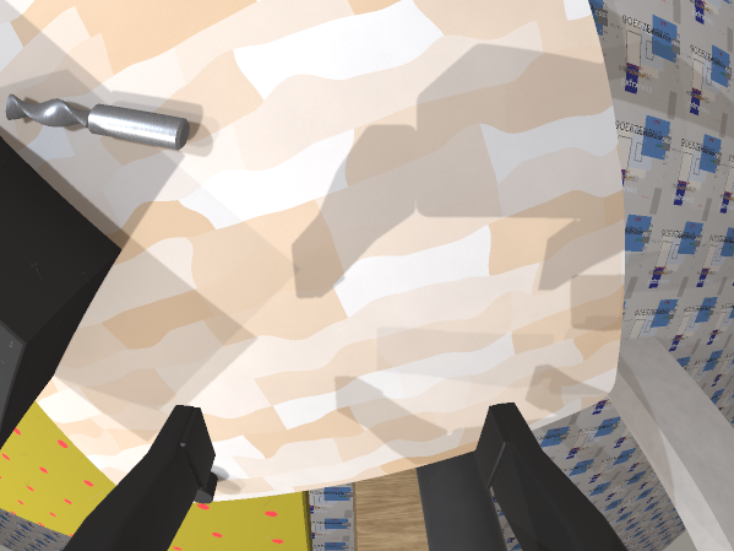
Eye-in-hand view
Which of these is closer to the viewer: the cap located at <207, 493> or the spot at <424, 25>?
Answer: That would be the spot at <424, 25>.
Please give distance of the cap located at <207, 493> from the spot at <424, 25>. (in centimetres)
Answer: About 26.2 cm.
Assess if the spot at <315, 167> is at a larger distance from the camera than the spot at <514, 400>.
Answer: no
